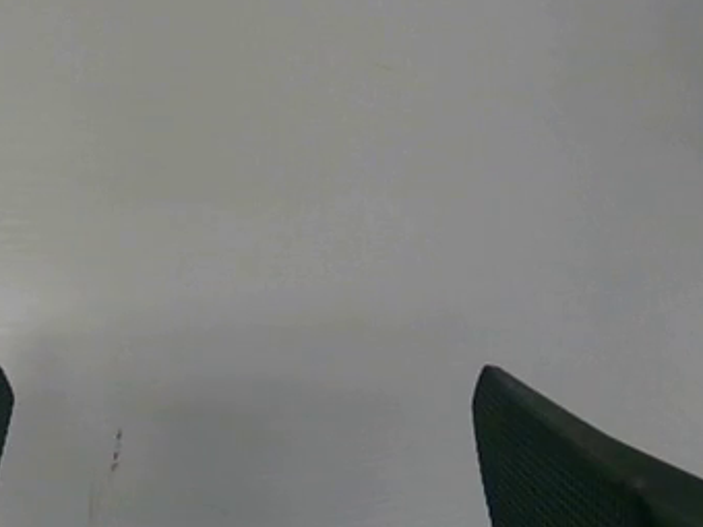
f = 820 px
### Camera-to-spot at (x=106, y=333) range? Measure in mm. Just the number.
361

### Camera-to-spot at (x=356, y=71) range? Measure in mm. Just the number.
429

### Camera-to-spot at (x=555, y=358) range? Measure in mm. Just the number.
450

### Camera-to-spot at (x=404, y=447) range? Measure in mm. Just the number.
409

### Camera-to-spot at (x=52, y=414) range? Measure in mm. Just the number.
347

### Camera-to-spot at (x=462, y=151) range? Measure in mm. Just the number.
446

